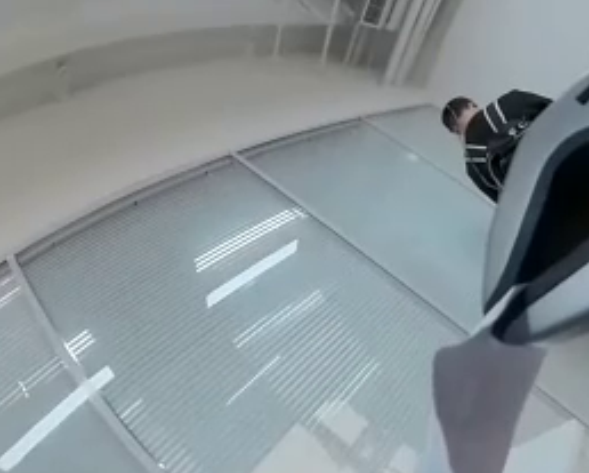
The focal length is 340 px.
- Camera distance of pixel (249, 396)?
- I'd estimate 34.7 inches.
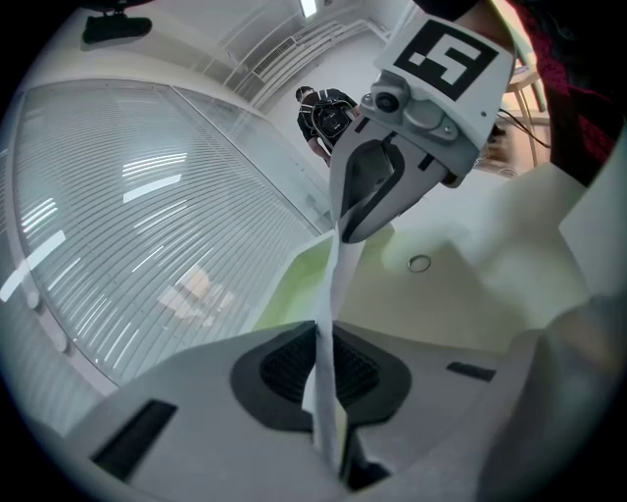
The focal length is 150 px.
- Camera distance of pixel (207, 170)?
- I'd estimate 18.9 inches.
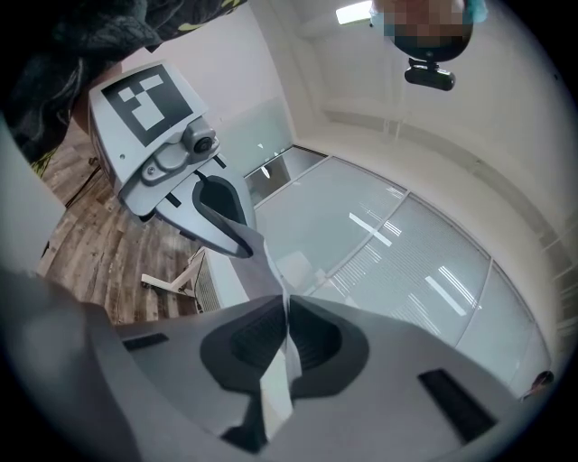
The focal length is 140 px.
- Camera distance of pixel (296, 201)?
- I'd estimate 50.5 inches.
